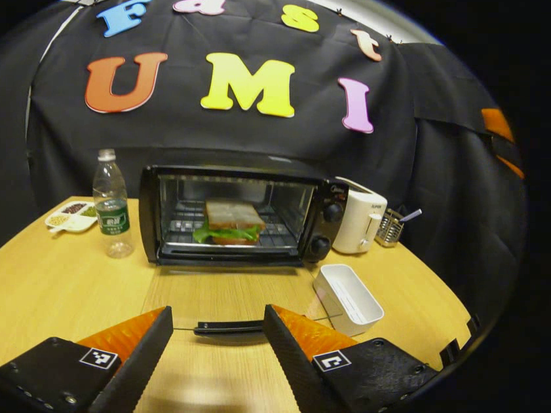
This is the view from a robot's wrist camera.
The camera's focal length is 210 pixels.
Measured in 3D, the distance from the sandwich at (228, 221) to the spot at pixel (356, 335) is 11.6 inches.
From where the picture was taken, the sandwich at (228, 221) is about 13.3 inches away.
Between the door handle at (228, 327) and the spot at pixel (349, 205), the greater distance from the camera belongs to the spot at pixel (349, 205).
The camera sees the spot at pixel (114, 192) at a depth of 10.1 inches.
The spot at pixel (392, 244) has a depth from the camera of 21.4 inches.
